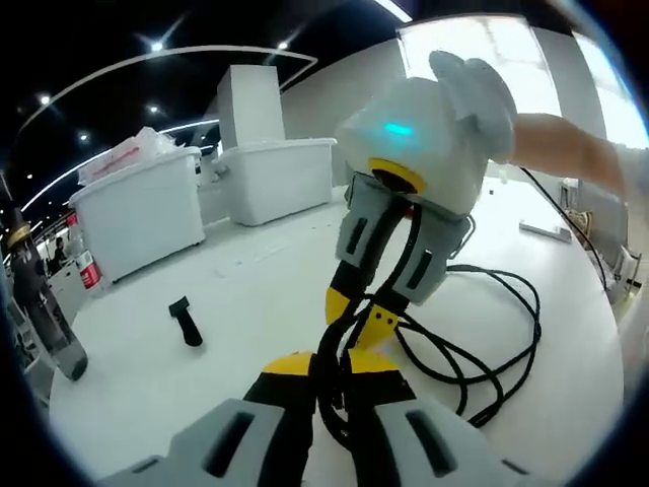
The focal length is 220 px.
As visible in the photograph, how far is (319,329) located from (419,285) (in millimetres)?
113

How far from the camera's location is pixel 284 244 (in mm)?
442

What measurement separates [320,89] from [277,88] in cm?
74.7

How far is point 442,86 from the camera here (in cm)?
6.1

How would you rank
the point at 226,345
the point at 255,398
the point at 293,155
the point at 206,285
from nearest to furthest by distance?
the point at 255,398
the point at 226,345
the point at 206,285
the point at 293,155

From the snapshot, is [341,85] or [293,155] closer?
[293,155]

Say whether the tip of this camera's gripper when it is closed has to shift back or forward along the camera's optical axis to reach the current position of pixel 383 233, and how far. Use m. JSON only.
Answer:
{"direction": "forward", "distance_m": 0.022}

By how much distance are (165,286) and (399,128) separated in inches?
17.44

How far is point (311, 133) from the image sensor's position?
3203mm

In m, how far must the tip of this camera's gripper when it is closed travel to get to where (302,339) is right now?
0.079

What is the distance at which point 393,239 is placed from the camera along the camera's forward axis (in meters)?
0.381

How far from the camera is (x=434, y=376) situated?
0.417 feet

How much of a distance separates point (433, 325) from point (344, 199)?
2.279 ft

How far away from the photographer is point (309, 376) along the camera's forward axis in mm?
79

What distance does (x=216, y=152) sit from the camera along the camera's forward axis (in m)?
4.443

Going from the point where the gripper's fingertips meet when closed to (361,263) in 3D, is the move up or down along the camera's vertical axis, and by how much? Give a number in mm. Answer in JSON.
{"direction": "up", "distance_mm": 40}

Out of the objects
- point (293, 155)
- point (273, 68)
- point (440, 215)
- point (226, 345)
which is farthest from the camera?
point (273, 68)

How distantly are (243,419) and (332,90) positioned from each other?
351.5 centimetres

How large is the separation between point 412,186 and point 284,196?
60.5 centimetres

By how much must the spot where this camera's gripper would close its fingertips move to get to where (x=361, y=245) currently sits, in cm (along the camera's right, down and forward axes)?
(2.3, -5.2, 2.6)

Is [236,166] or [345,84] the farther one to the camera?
[345,84]

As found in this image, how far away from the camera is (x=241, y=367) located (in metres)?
0.159

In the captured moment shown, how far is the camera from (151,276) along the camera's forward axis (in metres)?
0.374

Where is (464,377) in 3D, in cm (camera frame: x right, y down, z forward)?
(10.1, 9.9, 11.7)

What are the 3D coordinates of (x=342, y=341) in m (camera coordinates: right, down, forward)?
(0.009, 0.084, 0.181)

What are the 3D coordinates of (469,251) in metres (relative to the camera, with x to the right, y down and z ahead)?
(0.223, 0.005, 0.298)

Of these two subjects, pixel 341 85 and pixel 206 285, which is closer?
pixel 206 285
